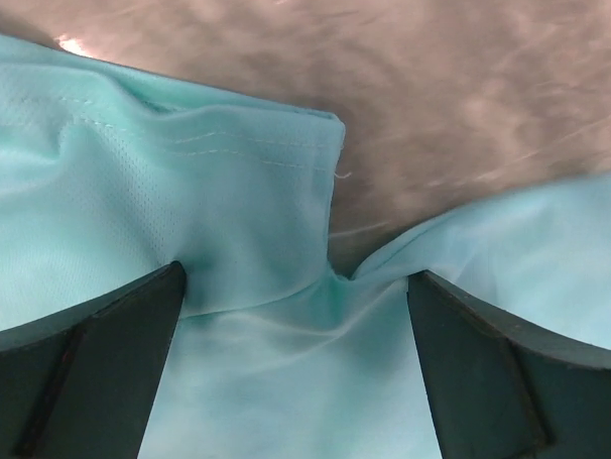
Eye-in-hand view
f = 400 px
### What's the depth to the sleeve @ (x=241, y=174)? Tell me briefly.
The distance from the camera to the sleeve @ (x=241, y=174) is 13.0 centimetres.

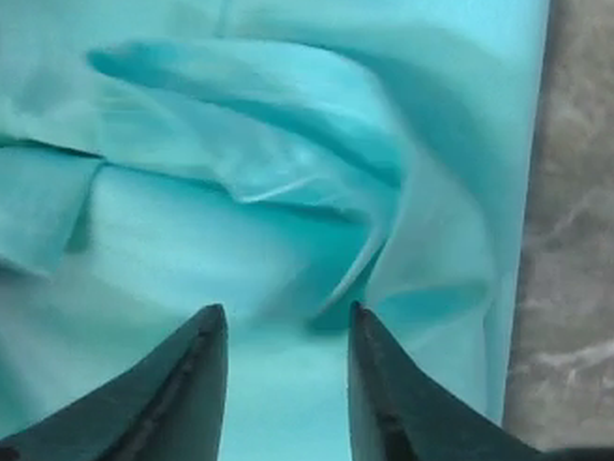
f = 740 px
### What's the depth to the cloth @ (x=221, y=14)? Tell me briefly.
The distance from the camera to the cloth @ (x=221, y=14) is 19.6 centimetres.

